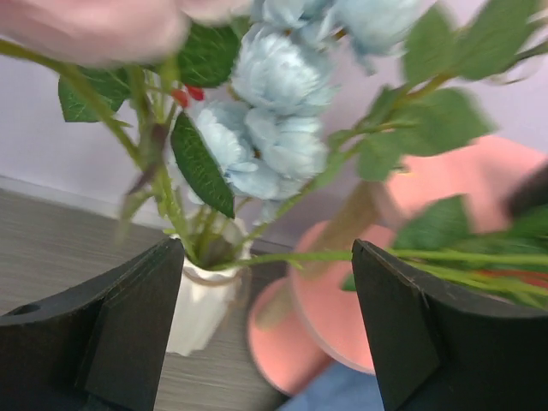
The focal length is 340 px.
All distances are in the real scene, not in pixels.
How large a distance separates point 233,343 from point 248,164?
340mm

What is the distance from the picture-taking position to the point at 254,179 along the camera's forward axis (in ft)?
0.761

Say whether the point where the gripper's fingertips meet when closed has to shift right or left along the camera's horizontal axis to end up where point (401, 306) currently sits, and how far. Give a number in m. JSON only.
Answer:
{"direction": "right", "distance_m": 0.039}

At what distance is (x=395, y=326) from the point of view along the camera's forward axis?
3.91 inches

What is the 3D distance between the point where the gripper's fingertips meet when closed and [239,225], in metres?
0.165

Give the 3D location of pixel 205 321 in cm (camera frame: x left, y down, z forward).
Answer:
(7.1, 11.7, 34.3)

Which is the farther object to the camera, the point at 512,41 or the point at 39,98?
the point at 39,98

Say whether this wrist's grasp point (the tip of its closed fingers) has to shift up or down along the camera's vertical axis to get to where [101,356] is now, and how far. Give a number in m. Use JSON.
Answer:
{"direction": "down", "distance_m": 0.017}

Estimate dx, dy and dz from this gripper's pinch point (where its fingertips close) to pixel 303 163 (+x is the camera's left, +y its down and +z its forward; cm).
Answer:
(-2.2, -4.6, 6.6)

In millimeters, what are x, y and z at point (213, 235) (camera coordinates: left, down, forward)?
(55, 25, 305)

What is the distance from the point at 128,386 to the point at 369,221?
0.206 m

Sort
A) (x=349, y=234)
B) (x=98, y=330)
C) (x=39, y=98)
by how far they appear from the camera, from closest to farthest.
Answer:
(x=98, y=330) → (x=349, y=234) → (x=39, y=98)

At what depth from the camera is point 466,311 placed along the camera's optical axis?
0.071 meters

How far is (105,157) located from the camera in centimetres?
48.5

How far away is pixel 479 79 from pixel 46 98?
18.38 inches

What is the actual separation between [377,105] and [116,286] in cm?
18.6

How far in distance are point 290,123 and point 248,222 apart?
0.348 m

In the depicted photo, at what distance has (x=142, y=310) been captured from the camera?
10.2 cm

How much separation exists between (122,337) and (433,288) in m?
0.085

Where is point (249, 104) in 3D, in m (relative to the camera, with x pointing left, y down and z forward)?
(0.016, -0.065, 0.211)

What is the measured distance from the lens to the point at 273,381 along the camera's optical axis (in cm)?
43.8

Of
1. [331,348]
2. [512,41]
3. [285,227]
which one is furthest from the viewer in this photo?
[285,227]

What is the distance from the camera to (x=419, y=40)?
0.185m

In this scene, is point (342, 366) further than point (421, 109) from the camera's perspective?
Yes

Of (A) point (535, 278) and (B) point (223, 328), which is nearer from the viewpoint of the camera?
(A) point (535, 278)

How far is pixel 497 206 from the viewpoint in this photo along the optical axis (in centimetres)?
24.6

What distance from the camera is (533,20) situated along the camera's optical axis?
5.62 inches
